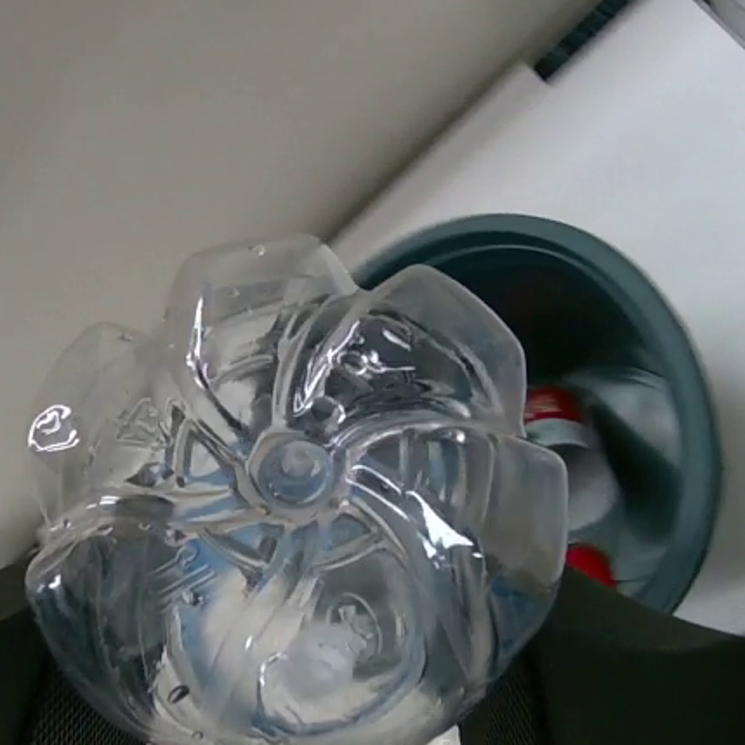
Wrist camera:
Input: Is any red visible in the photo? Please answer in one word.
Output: Yes
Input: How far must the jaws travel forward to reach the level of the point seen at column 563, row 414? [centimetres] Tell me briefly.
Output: It's 19.4 cm.
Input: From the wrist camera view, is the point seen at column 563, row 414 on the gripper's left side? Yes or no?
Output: No.
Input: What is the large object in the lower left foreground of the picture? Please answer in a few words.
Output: The base of a clear plastic bottle
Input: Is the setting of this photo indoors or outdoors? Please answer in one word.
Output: Indoors
